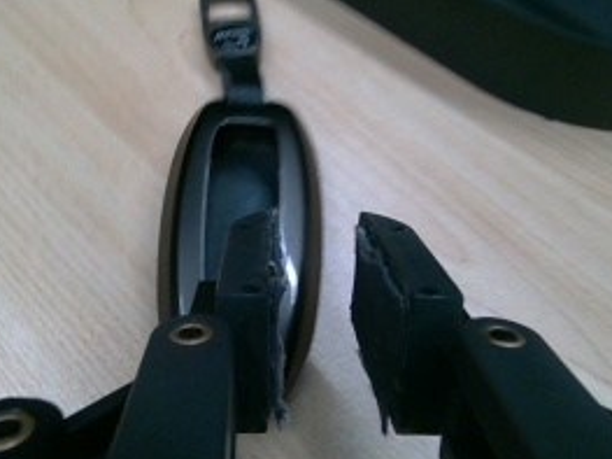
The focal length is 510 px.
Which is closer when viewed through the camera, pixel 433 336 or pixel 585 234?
pixel 433 336

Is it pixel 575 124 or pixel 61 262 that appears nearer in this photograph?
pixel 61 262

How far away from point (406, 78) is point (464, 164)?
0.131ft

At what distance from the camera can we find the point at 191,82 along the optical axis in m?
0.170

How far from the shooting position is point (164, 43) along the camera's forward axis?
0.586 feet

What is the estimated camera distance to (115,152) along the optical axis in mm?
152

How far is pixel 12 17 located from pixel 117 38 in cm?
4.0

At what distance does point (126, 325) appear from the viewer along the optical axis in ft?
0.408

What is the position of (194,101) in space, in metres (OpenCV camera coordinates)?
(-0.037, -0.042, 0.166)

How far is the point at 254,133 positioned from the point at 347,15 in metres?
0.087

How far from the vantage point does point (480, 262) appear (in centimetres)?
14.6

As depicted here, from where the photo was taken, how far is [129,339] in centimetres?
12.3

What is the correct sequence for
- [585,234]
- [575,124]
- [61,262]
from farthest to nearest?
[575,124]
[585,234]
[61,262]

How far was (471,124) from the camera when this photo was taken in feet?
0.569

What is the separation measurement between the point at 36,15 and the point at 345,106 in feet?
0.388

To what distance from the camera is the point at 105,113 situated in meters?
0.160

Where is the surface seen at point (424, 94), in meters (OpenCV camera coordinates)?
(0.041, -0.047, 0.179)

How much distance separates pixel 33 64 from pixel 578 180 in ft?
0.603

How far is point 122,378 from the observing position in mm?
117

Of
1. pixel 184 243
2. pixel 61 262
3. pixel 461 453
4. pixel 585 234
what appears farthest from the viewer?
pixel 585 234

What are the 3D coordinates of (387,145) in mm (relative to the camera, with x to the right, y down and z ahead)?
(26, -27, 165)

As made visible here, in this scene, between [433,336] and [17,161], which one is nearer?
[433,336]

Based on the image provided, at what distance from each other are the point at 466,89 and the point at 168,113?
0.103 metres
